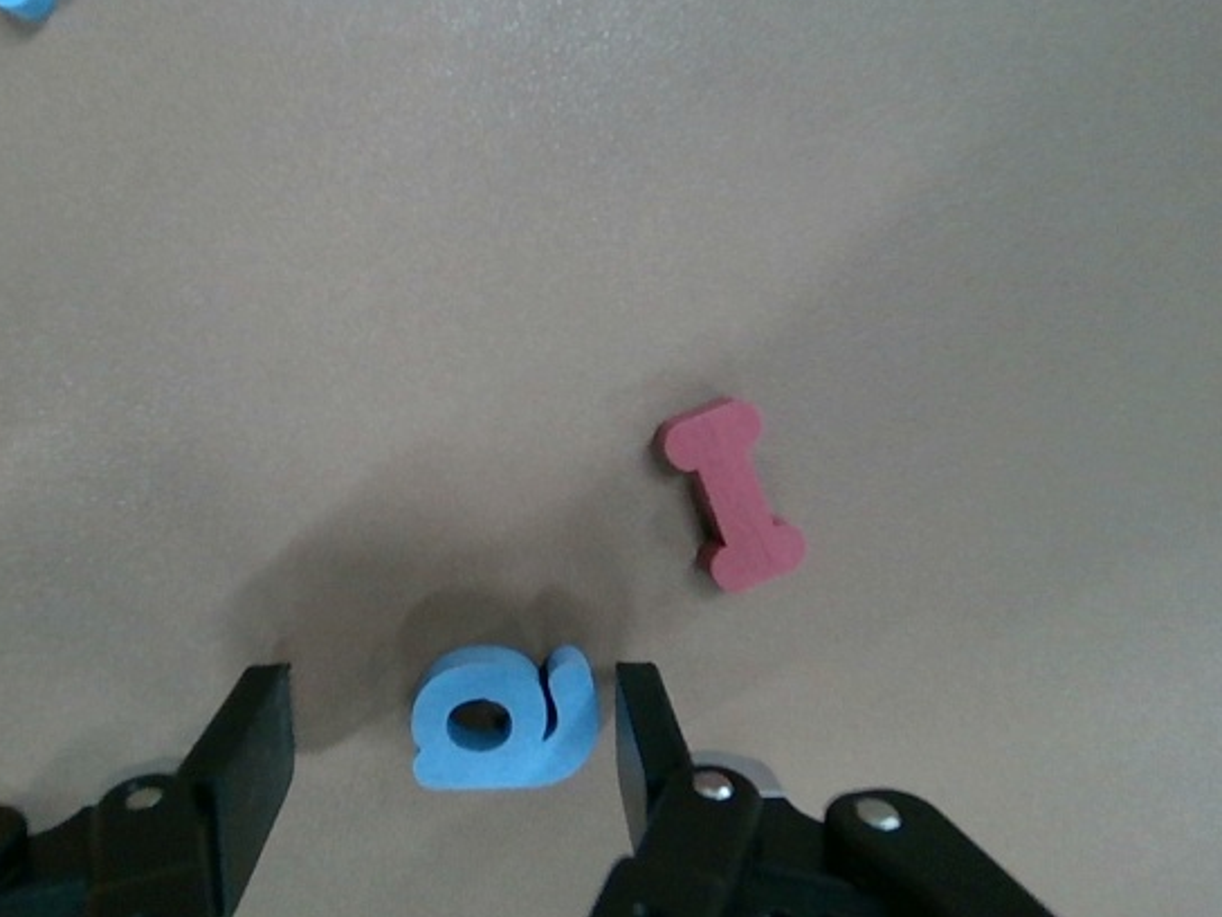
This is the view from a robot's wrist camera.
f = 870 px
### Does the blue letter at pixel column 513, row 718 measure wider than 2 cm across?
Yep.

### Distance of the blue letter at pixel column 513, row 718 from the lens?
About 0.150 m.

